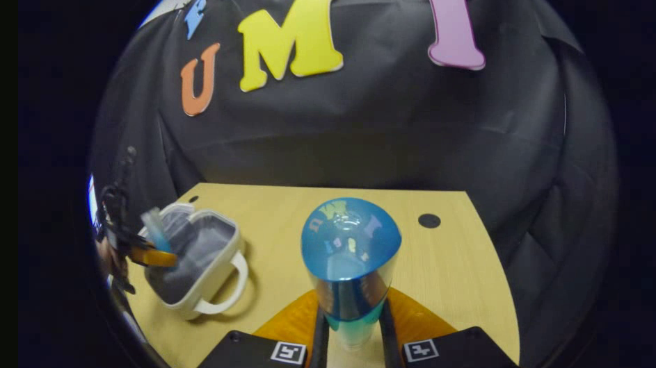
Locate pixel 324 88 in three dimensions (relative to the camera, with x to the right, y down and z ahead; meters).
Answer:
(-0.014, -0.303, 0.587)

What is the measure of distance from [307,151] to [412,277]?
506mm

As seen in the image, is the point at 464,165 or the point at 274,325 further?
the point at 464,165

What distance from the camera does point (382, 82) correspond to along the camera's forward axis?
53.2 cm

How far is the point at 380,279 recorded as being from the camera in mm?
72

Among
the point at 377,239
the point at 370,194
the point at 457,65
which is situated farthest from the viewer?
the point at 370,194

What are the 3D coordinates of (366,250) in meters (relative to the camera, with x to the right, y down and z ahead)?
(0.012, 0.024, 0.070)

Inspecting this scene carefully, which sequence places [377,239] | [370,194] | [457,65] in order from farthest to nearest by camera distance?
[370,194]
[457,65]
[377,239]

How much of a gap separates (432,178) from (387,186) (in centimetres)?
13.9

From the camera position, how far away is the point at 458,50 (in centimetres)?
41.7

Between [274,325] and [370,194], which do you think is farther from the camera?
[370,194]

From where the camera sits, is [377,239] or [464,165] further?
[464,165]

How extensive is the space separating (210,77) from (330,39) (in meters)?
0.46

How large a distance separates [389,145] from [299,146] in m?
0.27

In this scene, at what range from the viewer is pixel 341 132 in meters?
0.64

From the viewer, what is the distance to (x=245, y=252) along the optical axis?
1.611 ft

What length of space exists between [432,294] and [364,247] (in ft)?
1.13

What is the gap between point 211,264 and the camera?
35.7 cm

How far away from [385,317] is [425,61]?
24.06 inches

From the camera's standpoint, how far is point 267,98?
65.2 centimetres

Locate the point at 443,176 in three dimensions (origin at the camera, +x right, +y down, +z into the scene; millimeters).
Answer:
(338, -31, 615)

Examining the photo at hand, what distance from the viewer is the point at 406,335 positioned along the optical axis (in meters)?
0.07

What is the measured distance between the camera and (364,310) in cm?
8.0
